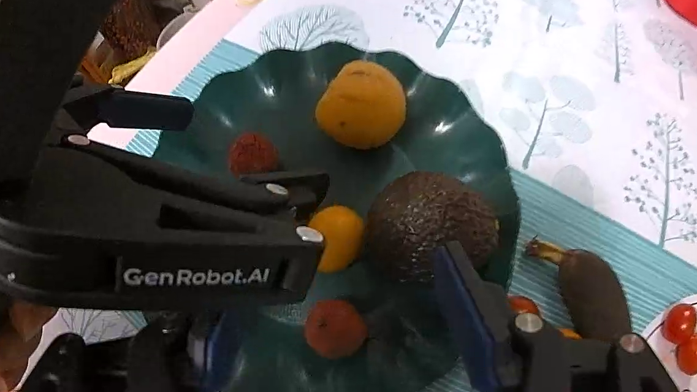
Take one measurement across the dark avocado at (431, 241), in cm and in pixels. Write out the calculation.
Physical size ≈ 5.3 cm
Opposite edges: (431, 172), (431, 281)
Size in the image = 281 - 172 = 109 px
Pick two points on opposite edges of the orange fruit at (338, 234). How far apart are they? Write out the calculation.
Physical size ≈ 3.4 cm
Opposite edges: (332, 205), (345, 268)
Size in the image = √((345 - 332)² + (268 - 205)²) = 64 px
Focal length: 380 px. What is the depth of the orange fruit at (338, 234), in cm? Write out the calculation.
Distance from the camera = focal length · physical size / size in the image = 380 · 3.4 / 64 = 20.2 cm
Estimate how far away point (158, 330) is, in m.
0.075
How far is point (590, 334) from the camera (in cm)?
15.6
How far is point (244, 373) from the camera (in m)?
0.168
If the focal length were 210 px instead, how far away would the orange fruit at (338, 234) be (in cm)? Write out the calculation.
Distance from the camera = focal length · physical size / size in the image = 210 · 3.4 / 64 = 11.2 cm
